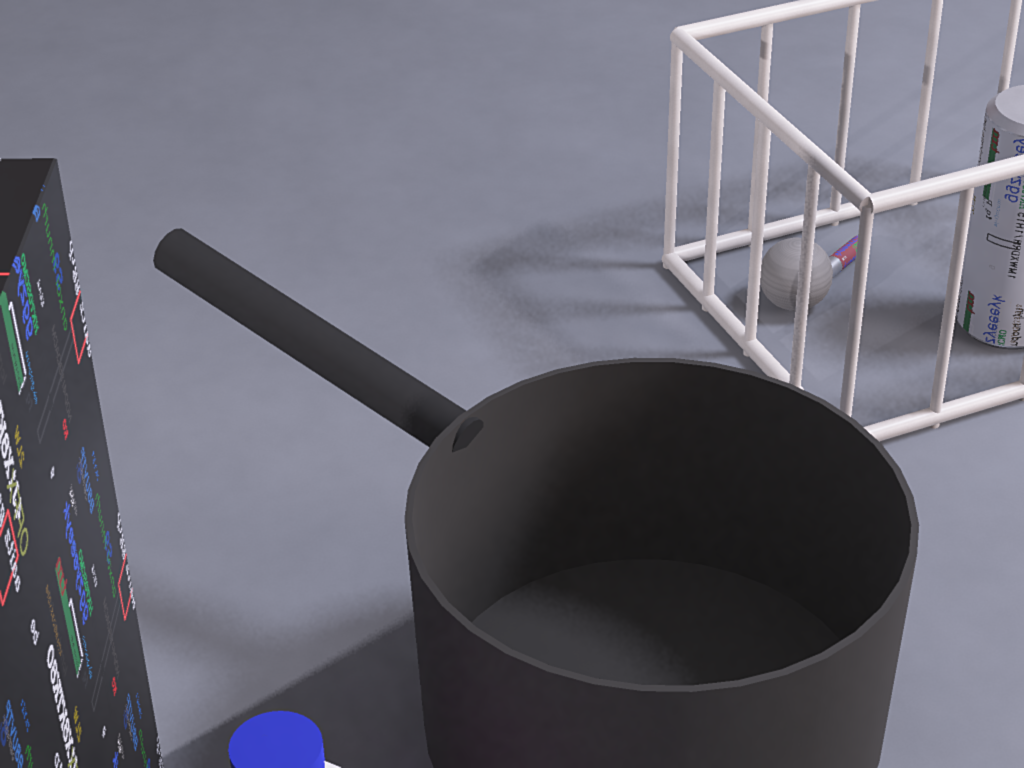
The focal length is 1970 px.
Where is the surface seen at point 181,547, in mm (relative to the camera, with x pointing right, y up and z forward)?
(-156, -77, 928)

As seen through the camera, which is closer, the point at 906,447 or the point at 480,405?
the point at 480,405

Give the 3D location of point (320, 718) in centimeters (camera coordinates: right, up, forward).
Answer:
(-8.2, -14.3, 83.9)

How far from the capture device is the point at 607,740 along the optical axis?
70.9 centimetres

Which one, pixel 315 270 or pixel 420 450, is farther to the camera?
pixel 315 270

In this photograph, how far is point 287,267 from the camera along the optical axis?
1120 mm

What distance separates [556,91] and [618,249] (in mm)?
193

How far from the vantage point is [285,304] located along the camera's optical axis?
0.854 metres

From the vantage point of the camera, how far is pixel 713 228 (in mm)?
1047

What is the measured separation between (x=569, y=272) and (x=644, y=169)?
0.123 meters

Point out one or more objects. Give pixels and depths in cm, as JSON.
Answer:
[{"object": "ball", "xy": [786, 273], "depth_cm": 105.3}]

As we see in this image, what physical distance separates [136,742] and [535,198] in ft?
1.773

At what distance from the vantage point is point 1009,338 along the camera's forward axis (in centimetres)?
103.7

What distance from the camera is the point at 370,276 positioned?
1111 millimetres

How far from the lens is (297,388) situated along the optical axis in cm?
102.8

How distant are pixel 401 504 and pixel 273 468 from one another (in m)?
0.071

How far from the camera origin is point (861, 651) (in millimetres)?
717

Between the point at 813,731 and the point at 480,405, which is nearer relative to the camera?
the point at 813,731
